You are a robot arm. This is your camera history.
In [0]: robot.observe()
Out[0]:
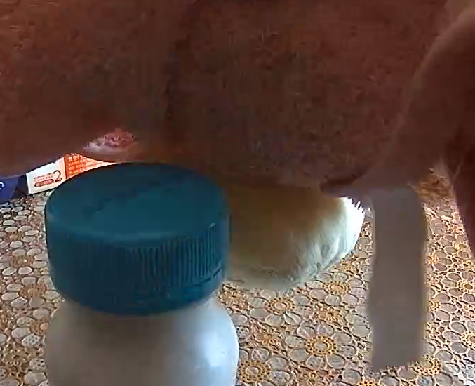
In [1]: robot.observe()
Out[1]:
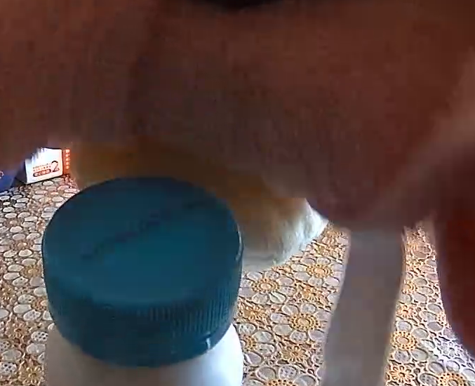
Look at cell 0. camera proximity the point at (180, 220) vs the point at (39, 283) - the point at (180, 220)
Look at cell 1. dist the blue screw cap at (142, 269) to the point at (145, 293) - 0.5 centimeters
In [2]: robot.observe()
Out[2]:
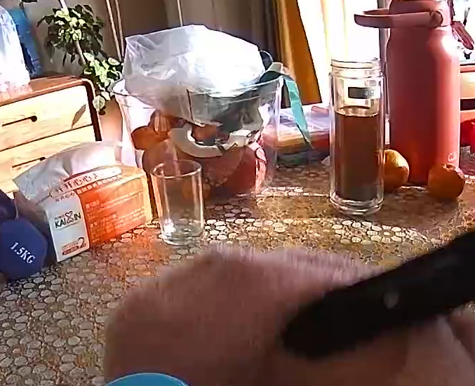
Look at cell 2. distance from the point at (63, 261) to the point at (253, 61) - 33.8 centimeters
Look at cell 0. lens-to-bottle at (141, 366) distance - 9.2 centimeters
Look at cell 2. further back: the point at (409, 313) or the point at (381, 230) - the point at (381, 230)
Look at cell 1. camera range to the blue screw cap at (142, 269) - 8.1 centimeters
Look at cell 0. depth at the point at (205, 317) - 9.9 centimeters
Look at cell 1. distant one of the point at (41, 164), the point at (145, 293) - the point at (41, 164)
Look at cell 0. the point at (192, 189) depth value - 9.9 centimeters
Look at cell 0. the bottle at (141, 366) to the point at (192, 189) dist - 3.5 centimeters
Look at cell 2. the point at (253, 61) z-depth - 65.4 centimeters
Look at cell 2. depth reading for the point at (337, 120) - 56.4 centimeters
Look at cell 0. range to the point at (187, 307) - 9.4 centimeters
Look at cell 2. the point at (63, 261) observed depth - 52.7 centimeters
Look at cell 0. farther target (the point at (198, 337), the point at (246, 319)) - the point at (246, 319)
